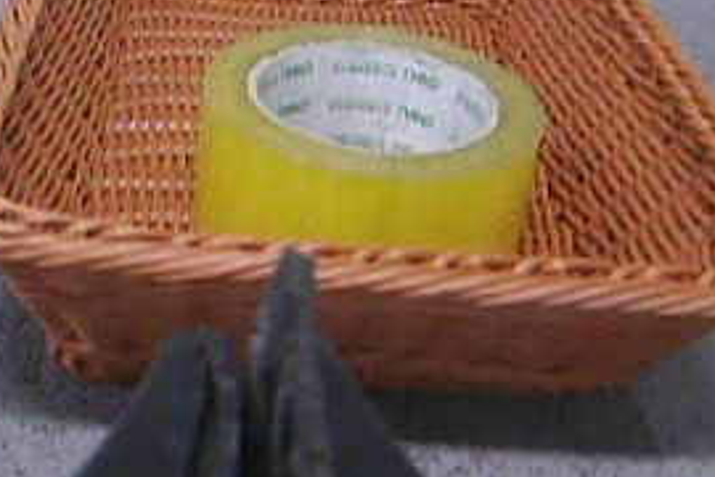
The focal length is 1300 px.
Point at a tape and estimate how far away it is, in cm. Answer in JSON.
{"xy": [337, 109], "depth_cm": 46.0}
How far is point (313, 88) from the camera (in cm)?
45.3
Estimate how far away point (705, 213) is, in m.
0.40
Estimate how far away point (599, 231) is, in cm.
43.8
